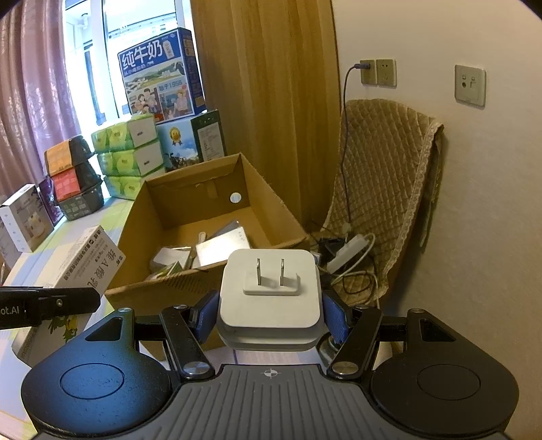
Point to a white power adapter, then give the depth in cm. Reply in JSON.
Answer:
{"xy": [271, 291], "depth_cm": 12.5}

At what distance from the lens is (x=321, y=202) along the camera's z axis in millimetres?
1092

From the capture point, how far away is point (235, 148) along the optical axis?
854mm

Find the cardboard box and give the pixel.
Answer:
(261, 196)

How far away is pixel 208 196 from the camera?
532 millimetres

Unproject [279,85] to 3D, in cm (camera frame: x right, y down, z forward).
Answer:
(3.3, -51.8, 77.4)

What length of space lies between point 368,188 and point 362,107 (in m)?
0.26

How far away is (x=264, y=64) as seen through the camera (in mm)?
719

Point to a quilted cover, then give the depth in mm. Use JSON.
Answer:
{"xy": [383, 189], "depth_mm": 683}

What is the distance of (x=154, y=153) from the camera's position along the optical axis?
0.65 metres

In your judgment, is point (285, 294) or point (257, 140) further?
point (257, 140)

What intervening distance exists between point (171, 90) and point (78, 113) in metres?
1.18

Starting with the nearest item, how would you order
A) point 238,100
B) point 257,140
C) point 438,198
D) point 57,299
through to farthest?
point 57,299
point 438,198
point 238,100
point 257,140

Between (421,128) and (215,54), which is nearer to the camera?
(421,128)

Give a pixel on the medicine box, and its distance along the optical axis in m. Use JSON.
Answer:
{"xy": [87, 267], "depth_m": 0.158}

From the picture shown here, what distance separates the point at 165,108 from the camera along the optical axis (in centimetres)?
63.8

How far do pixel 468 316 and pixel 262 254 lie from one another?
27.92 inches

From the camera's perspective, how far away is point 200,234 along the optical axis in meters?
0.51

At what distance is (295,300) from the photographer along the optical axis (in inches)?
4.84

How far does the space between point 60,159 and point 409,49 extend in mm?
1063

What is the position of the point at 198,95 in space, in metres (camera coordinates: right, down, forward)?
(-0.211, -0.415, 0.654)
